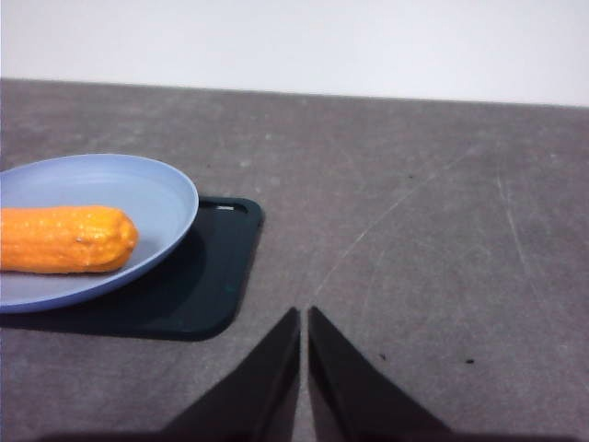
[request] So how far away from us is the surface at (255,355) in this picture, in centimetres? A rough figure will do.
[reply] 9cm.
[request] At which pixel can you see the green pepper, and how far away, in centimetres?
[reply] I don't see a green pepper.
[request] need distance the surface at (113,151) to the surface at (381,29)
[centimetres] A rough figure will do.
[reply] 44cm.
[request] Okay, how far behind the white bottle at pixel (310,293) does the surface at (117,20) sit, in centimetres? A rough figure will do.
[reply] I don't see the white bottle anywhere in the frame.
